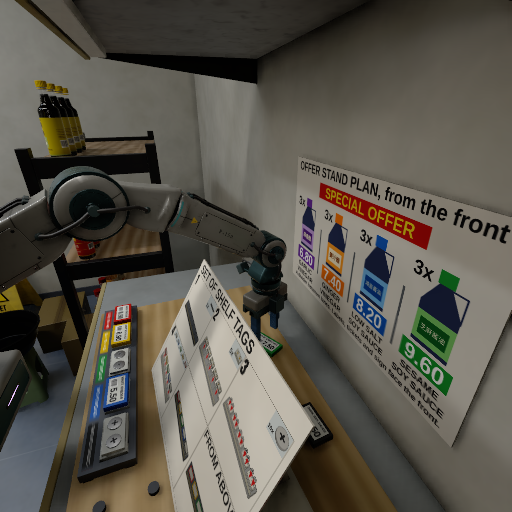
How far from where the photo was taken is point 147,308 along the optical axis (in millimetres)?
936

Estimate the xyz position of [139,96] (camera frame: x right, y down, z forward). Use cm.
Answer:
(-84.2, -115.3, 215.4)

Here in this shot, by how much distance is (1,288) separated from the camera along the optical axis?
39.2cm

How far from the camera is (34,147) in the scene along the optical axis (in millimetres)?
2088

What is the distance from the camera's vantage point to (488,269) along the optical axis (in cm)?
34.6

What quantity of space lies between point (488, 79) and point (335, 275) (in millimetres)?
430

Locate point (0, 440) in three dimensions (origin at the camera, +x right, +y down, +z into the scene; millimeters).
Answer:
(-442, 319, 516)

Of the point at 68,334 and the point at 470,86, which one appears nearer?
the point at 470,86

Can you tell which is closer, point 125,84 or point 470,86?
point 470,86

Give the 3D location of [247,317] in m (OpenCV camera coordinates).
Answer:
(-0.025, 0.184, 0.889)

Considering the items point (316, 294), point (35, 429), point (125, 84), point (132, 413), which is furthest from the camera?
point (125, 84)

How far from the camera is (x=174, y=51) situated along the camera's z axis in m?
0.826

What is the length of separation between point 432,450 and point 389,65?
60.4 cm

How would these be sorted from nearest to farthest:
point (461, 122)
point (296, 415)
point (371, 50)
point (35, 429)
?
point (296, 415) → point (461, 122) → point (371, 50) → point (35, 429)

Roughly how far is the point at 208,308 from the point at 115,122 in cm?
215.2

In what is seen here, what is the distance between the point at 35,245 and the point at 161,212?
172 millimetres

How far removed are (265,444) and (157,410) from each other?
14.09 inches

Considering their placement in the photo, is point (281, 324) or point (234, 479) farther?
point (281, 324)

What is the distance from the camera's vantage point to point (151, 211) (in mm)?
467

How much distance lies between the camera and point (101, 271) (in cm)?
114.9

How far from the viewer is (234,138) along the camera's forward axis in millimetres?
1367

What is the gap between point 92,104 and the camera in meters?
2.089

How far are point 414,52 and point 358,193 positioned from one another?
0.221 m
